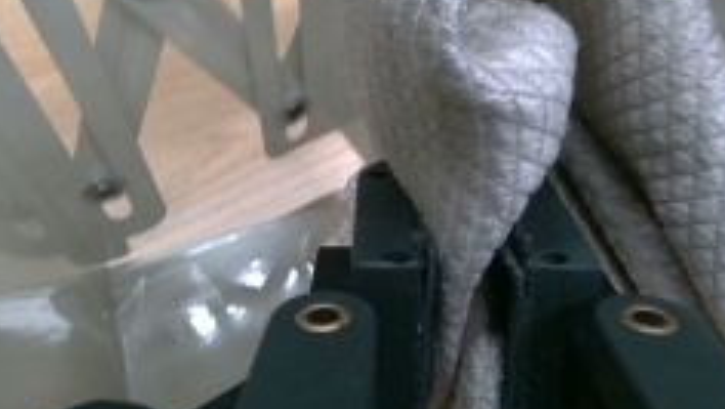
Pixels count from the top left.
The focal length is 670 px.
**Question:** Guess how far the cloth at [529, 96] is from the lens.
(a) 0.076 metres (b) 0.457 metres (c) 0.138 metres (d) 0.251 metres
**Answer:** a

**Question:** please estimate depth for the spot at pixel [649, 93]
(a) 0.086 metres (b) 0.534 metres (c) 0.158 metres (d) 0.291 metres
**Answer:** a

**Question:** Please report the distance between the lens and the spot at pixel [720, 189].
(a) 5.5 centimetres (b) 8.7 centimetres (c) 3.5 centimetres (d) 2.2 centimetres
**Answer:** b

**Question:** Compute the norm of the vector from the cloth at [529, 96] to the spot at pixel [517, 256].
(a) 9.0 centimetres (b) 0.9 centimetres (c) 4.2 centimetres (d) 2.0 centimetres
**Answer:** d

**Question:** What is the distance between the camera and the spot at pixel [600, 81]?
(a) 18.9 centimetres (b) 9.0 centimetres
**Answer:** b

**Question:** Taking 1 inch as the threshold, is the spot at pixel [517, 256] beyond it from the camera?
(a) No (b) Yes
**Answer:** b

